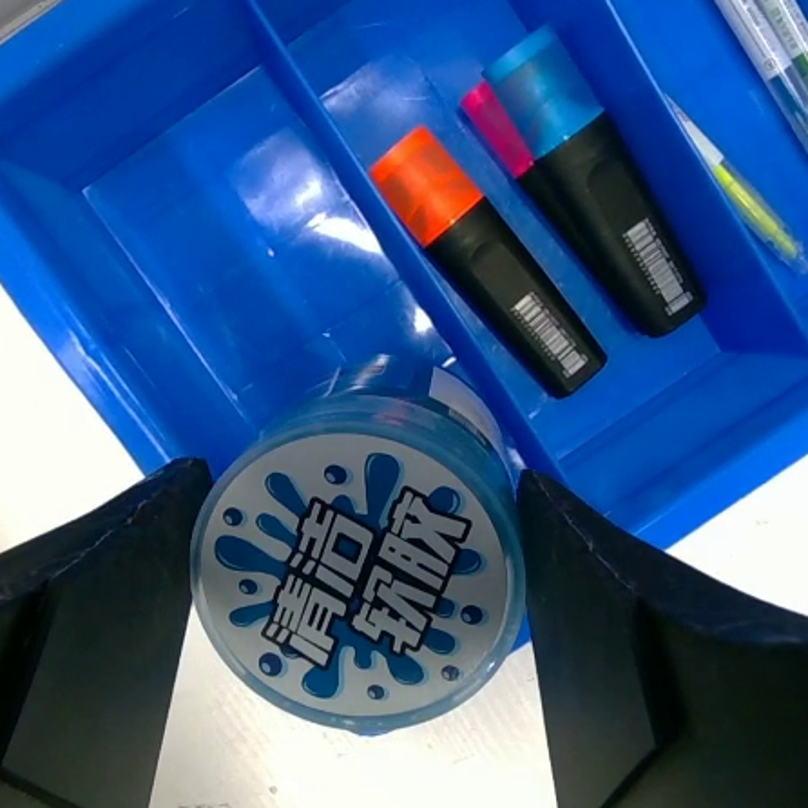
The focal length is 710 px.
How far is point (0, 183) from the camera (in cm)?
17.8
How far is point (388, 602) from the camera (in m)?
0.130
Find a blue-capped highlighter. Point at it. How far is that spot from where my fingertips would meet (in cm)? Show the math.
Where the fingertips would meet: at (360, 483), depth ≈ 14.9 cm
Blue-capped highlighter: at (596, 202), depth ≈ 22.8 cm
Ahead = object depth - fingertip depth = 22.8 - 14.9 = 7.9 cm
Right of the fingertips ≈ 7.3 cm
Down from the fingertips ≈ -8.1 cm
Total distance = √(ahead² + right² + down²) = √(7.9² + 7.3² + (-8.1)²) = 13.5 cm
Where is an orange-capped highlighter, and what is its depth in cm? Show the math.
Location: (448, 214)
Edges: (394, 147), (582, 385)
Apparent span = √((582 - 394)² + (385 - 147)²) = 303 px
Actual span ≈ 10.3 cm
Distance from the camera = focal length · actual span / apparent span = 710 · 10.3 / 303 = 24.1 cm
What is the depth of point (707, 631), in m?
0.065
